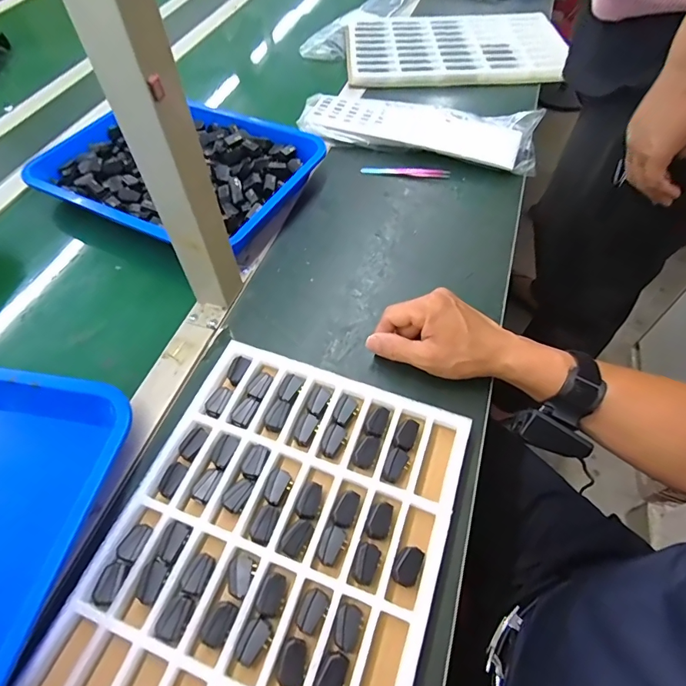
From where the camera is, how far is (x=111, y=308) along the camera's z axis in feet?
1.650

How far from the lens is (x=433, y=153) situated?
638 mm

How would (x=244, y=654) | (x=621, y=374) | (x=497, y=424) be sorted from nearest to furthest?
(x=244, y=654) → (x=621, y=374) → (x=497, y=424)

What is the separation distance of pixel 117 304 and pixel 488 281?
444 mm

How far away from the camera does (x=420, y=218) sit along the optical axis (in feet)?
1.908

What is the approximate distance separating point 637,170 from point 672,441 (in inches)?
13.10

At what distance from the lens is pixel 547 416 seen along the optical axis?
40.0 centimetres

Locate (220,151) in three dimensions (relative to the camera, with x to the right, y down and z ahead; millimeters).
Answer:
(-174, -271, 608)

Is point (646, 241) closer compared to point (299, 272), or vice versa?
point (299, 272)

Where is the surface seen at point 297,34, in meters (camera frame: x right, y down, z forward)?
(-0.114, -0.771, 1.073)

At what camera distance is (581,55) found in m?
0.557

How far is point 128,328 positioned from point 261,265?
17.1 centimetres

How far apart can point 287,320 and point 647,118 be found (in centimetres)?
43.7

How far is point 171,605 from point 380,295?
1.172 feet

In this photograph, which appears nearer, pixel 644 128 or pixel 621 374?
pixel 621 374

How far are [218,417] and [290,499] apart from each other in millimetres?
105

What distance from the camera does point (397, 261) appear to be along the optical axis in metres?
0.539

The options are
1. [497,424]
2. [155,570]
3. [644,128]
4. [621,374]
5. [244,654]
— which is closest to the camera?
[244,654]

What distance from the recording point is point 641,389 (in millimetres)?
383

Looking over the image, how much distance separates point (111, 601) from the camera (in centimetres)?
32.3

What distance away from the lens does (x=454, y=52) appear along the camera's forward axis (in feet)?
2.679

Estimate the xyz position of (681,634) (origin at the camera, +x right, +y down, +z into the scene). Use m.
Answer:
(0.189, 0.163, 0.241)
